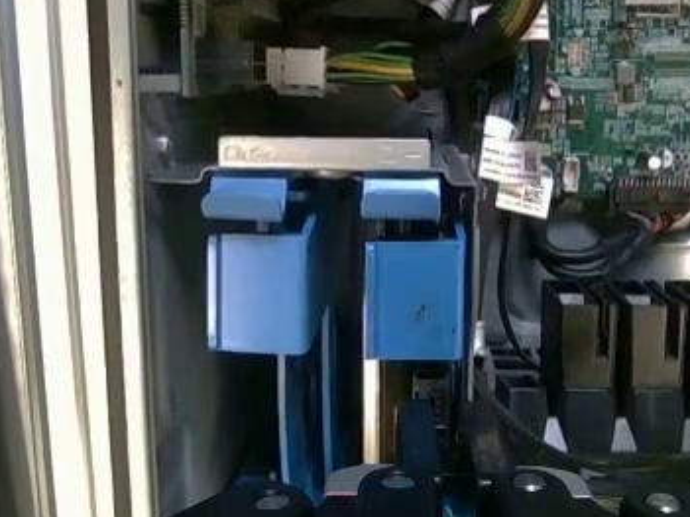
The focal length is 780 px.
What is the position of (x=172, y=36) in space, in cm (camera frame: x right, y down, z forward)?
(-3.8, -4.9, 16.8)

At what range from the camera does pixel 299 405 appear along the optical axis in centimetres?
20.8

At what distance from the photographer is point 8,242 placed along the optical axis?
1.134 feet

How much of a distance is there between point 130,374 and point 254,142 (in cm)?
5.3

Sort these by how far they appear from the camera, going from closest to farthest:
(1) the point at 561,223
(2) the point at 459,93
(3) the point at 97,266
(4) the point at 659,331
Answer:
1. (4) the point at 659,331
2. (2) the point at 459,93
3. (1) the point at 561,223
4. (3) the point at 97,266

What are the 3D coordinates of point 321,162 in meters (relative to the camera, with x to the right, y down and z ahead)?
(-0.005, -0.020, 0.161)

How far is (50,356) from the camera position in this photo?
357 mm

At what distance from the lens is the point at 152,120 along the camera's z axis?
0.158 metres

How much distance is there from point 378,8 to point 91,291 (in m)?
0.176

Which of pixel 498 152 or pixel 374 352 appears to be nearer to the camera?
pixel 374 352

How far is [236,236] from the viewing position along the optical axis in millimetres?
167

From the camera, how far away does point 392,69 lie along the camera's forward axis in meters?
0.221

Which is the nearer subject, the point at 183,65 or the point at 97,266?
the point at 183,65

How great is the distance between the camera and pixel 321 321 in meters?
0.191

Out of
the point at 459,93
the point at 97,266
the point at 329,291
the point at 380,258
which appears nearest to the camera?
the point at 380,258

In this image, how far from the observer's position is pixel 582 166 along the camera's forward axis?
0.292 metres

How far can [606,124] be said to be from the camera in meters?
0.287

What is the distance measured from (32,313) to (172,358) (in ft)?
0.676

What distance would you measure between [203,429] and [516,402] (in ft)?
0.300

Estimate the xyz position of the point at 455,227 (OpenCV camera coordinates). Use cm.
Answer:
(2.4, -0.7, 16.7)

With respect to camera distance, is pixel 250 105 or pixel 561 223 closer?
pixel 250 105

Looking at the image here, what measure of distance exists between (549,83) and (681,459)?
0.137m
